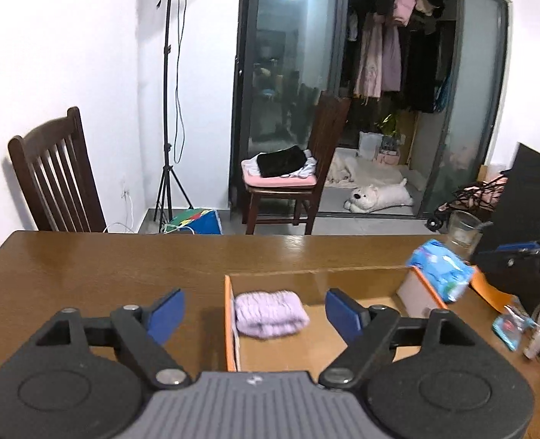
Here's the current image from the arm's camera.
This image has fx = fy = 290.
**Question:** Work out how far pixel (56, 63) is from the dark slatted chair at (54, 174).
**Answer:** It's about 36 centimeters.

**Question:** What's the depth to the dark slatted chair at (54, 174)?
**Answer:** About 67 centimeters.

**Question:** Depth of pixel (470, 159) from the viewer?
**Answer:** About 213 centimeters.

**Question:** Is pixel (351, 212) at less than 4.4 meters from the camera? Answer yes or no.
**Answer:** Yes

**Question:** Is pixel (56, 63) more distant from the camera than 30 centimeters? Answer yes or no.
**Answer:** Yes

